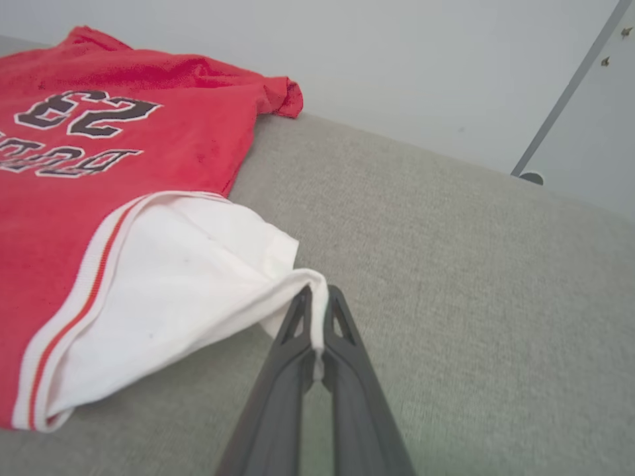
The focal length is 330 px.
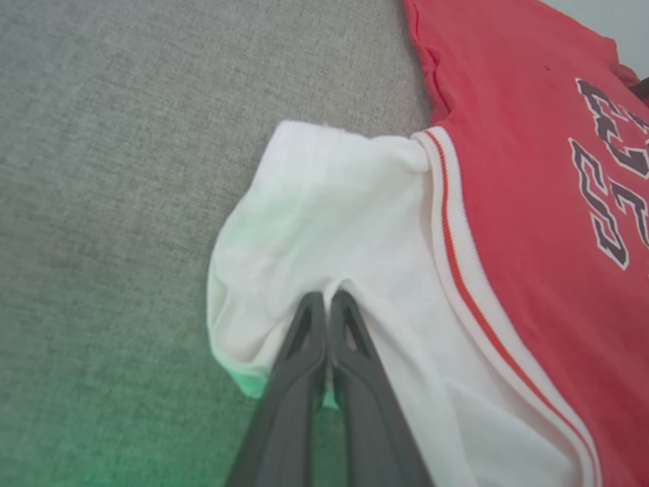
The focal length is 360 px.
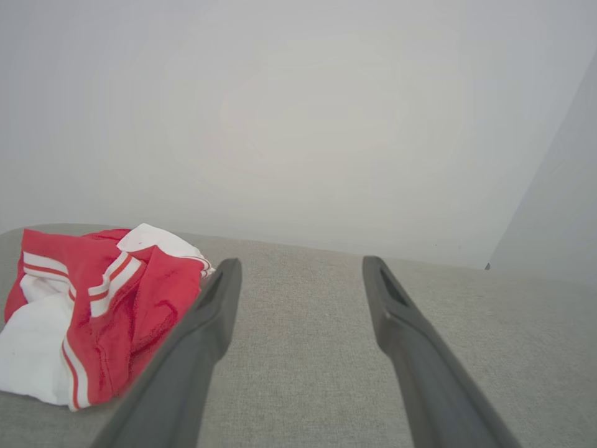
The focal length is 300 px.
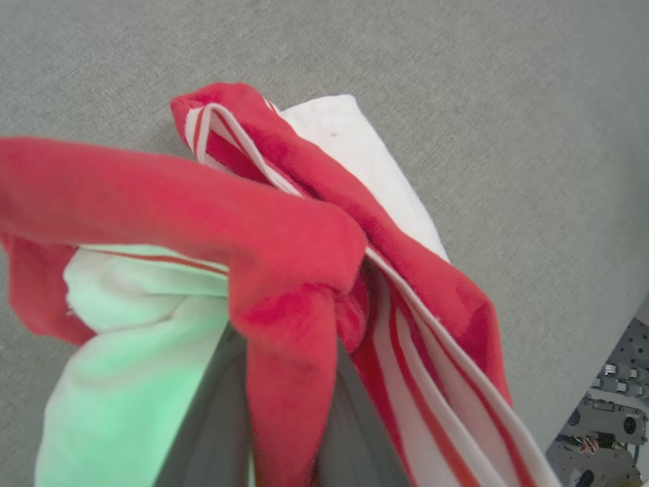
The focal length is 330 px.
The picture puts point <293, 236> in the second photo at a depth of 0.11 metres.
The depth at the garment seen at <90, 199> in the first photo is 0.19 metres.
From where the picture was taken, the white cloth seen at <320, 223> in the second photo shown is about 0.11 metres away.
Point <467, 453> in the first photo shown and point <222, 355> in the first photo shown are 0.12 metres apart.
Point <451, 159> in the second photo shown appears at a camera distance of 0.13 metres.
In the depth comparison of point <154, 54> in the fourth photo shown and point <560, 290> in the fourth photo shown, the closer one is point <154, 54> in the fourth photo shown.
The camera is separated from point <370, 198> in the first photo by 0.25 metres.
